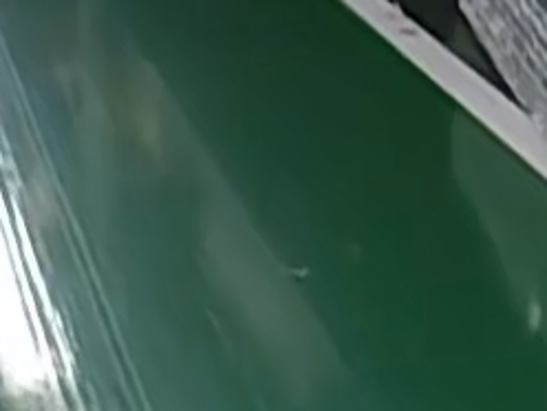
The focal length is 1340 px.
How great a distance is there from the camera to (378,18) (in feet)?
4.109

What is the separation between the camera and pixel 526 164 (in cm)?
94.8

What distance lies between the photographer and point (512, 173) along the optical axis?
3.199ft

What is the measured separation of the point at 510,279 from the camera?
3.025 ft

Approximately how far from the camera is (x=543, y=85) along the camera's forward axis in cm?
97.6

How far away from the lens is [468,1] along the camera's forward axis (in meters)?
1.200

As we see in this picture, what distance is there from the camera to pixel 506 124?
990 millimetres

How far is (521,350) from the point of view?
0.950 m

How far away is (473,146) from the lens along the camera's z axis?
3.386 ft
